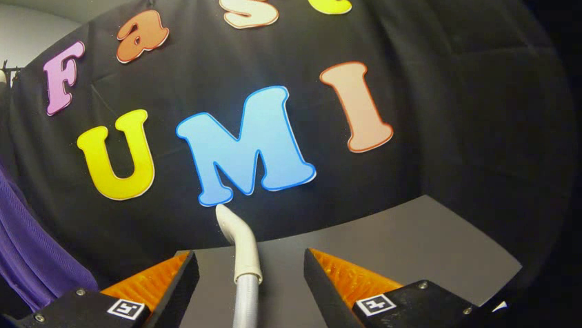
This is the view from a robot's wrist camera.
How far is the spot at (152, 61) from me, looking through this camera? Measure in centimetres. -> Roughly 55.6 cm from the viewpoint.
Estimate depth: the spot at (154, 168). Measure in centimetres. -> It's about 58.7 cm away.
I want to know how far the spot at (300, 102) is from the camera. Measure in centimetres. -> Its depth is about 61.1 cm.
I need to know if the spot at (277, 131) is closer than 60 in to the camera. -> yes
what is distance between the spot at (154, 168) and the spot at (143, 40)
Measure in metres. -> Roughly 0.518 m.
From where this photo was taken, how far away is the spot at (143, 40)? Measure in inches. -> The camera is 21.2 in from the spot at (143, 40).
